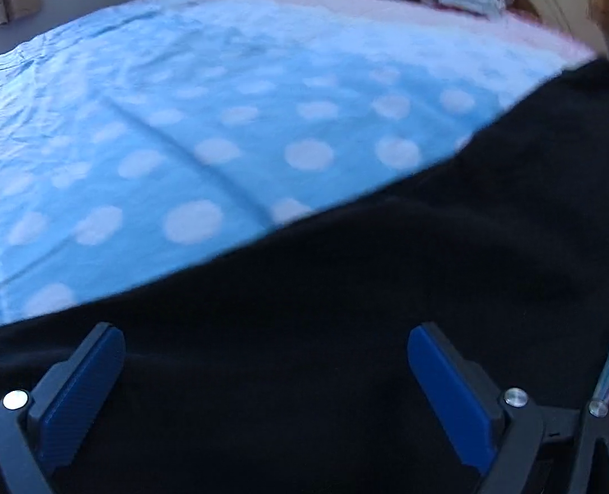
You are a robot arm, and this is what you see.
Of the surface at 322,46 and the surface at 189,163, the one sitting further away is the surface at 322,46.
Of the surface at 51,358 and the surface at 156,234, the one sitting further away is the surface at 156,234.
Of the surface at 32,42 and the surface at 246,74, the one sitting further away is the surface at 32,42.
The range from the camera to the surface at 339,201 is 19 cm.
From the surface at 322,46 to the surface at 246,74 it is 12 cm.
